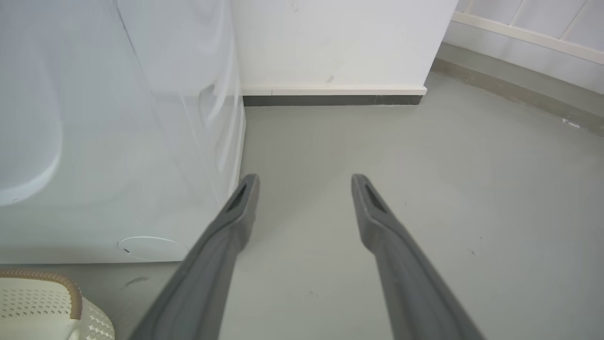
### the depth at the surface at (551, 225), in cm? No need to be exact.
58 cm

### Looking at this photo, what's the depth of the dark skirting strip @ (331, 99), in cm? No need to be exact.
89 cm

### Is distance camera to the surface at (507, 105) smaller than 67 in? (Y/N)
Y

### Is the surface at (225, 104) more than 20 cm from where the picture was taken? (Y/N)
Y

